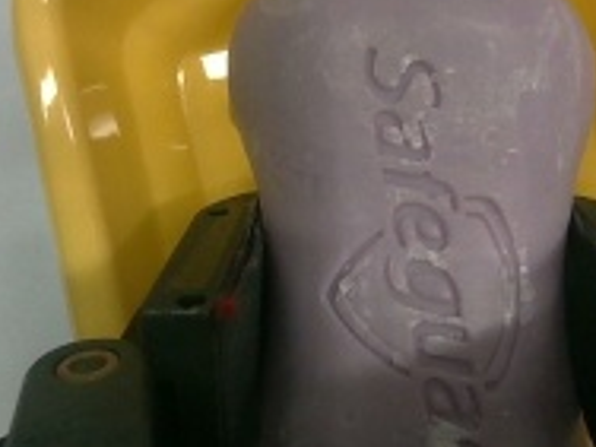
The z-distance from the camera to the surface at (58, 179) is 90 mm.
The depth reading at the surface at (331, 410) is 75 mm.
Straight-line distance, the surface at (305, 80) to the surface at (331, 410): 37 mm.
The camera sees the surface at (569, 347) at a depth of 85 mm.
